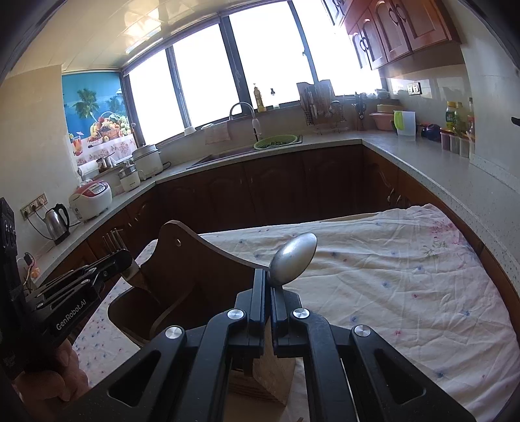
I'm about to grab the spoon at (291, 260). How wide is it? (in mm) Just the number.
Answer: 18
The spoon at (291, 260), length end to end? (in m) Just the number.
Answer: 0.037
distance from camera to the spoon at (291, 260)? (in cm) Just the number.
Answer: 10.3
